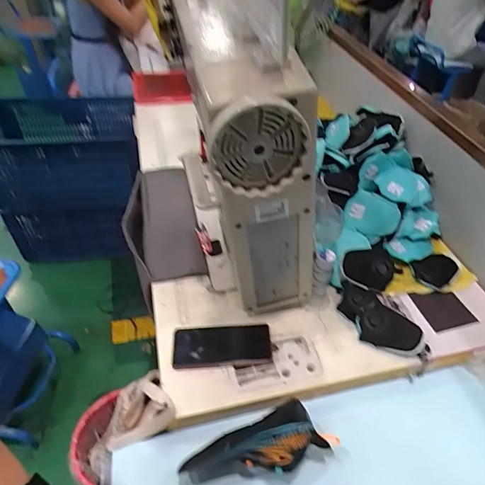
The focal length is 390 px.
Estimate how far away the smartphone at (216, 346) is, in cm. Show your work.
Edge pixels: (173, 349), (271, 344)
True span across the view: about 16.5 cm
Span in pixels = sqrt((271 - 173)^2 + (349 - 344)^2) = 98 px
Depth = focal length * true span / span in pixels = 390 * 16.5 / 98 = 65.7 cm
